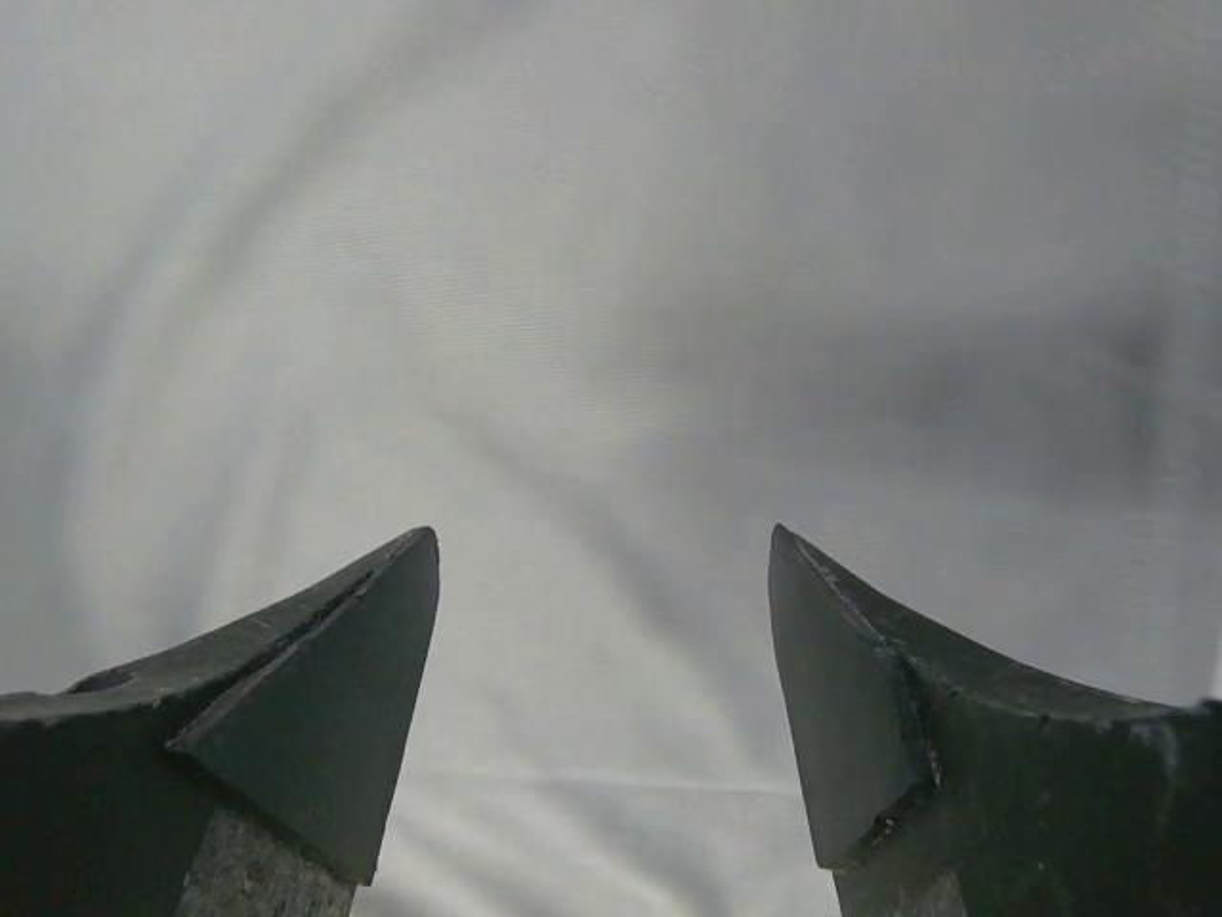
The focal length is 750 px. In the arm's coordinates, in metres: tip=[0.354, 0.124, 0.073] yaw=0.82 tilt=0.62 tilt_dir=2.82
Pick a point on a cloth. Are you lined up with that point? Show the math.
Cloth: at (596, 291)
Where the gripper would land, going straight down: (672, 456)
Error right in the picture: about -0.020 m
Error up in the picture: about 0.043 m
Picture right, in the arm's axes = (cos(yaw), sin(yaw)) = (cos(0.82), sin(0.82)) = (0.682, 0.731)
Picture up, in the arm's axes = (-sin(yaw), cos(yaw)) = (-0.731, 0.682)
Move = error right * picture right + error up * picture up = -0.020 * (0.682, 0.731) + 0.043 * (-0.731, 0.682) = (-0.045, 0.015) m
Target = tip + move = (0.354, 0.124) + (-0.045, 0.015) = (0.309, 0.139) m
Length of the move = sqrt((-0.045)^2 + 0.015^2) = 0.047 m
Lined up (within 0.02 m)? 0.047 >= 0.02, so no
